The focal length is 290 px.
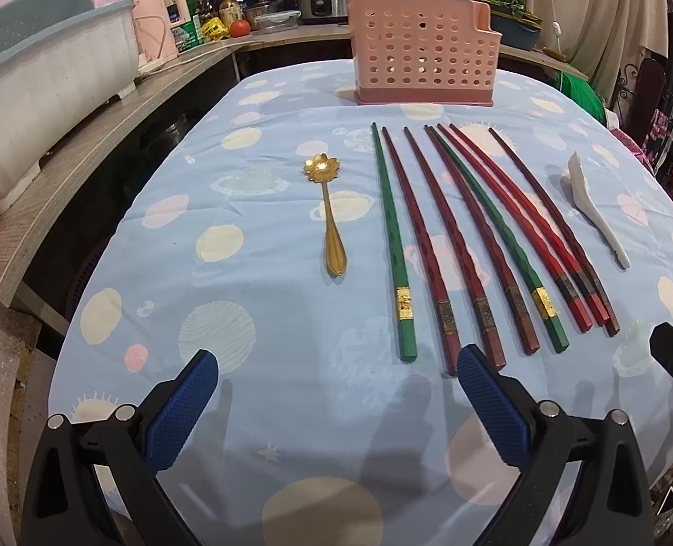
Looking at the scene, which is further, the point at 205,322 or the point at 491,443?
the point at 205,322

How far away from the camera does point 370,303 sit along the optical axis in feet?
0.506

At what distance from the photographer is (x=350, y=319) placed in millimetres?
150

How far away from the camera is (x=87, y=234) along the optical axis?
18.08 inches

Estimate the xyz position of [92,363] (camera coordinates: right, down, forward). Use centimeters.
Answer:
(-16.4, 6.3, 13.9)

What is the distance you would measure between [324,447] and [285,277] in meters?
0.096

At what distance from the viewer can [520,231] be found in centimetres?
17.5

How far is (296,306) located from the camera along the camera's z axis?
157mm

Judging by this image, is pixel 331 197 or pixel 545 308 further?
pixel 331 197

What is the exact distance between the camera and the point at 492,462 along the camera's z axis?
0.098 meters

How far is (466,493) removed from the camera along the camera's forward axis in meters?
0.091

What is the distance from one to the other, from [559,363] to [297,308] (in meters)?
0.148

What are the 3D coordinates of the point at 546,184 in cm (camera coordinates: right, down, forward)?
(18.7, -7.7, 20.2)

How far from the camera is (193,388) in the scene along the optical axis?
0.091m

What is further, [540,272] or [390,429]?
[540,272]

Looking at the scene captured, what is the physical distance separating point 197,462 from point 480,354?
136 millimetres

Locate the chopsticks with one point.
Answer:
(462,244)

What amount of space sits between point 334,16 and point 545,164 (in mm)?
934
